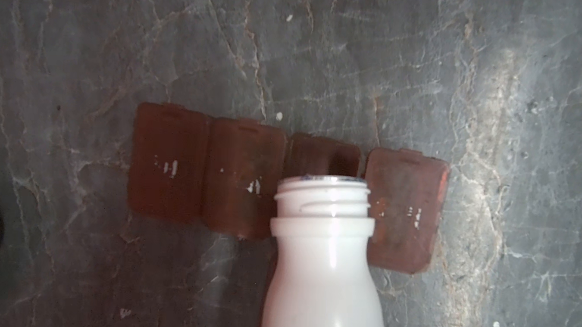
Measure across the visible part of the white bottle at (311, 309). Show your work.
Actual size ≈ 3.0 cm
Edges: (264, 309), (381, 311)
Apparent size = √((381 − 264)² + (311 − 309)²) = 117 px
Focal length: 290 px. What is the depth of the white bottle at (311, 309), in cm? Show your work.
Depth = focal length × actual size ÷ apparent size = 290 × 3.0 ÷ 117 = 7.4 cm
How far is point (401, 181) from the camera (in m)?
0.10
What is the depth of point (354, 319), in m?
0.07
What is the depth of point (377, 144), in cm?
12.4
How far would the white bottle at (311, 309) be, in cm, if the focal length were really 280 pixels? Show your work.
Depth = focal length × actual size ÷ apparent size = 280 × 3.0 ÷ 117 = 7.2 cm
